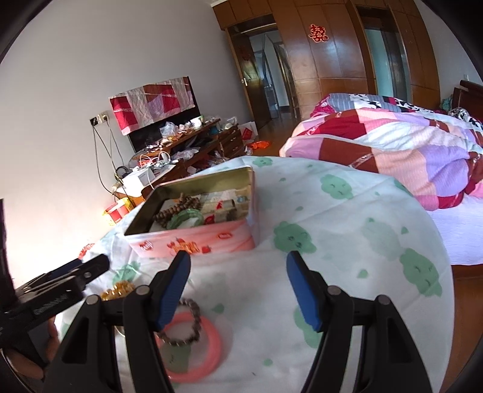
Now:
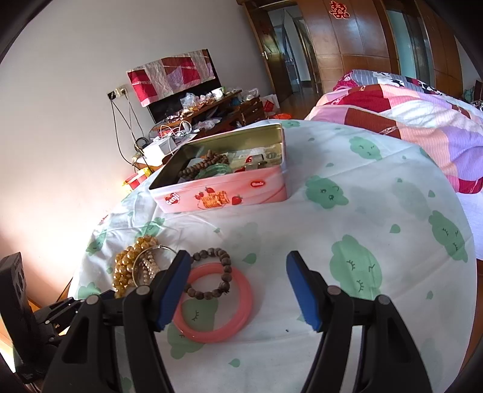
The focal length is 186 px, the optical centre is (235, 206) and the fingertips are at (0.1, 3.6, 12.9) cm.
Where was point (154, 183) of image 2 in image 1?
[129, 227]
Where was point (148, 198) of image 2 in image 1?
[124, 240]
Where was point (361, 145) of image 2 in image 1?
[332, 184]
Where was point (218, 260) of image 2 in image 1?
[189, 310]
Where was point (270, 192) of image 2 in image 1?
[238, 243]
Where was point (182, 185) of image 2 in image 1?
[154, 234]
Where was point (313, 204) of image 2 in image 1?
[280, 253]
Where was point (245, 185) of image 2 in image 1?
[213, 236]
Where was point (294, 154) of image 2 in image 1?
[264, 197]
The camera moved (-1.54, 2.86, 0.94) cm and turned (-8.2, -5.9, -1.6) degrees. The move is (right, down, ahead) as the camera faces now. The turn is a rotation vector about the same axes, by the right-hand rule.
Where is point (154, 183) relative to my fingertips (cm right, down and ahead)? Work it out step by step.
Match in image 1: (129, 227)
Lens distortion: too large to triangulate
Depth ≈ 26.7 cm
Right of the camera ≈ -12.6 cm
Down from the camera ≈ -3.6 cm
Offset = (right, down, depth) - fingertips = (-12.6, -3.6, 26.7) - (0.1, 3.6, 12.9) = (-12.7, -7.2, 13.8) cm
Would closing now pinch that exact spot? no
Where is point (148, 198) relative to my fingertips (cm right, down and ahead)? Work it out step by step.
Match in image 1: (124, 240)
Lens distortion: too large to triangulate
Depth ≈ 32.3 cm
Right of the camera ≈ -16.6 cm
Down from the camera ≈ -1.6 cm
Offset = (right, down, depth) - fingertips = (-16.6, -1.6, 32.3) - (0.1, 3.6, 12.9) = (-16.7, -5.2, 19.4) cm
Would closing now pinch that exact spot? no
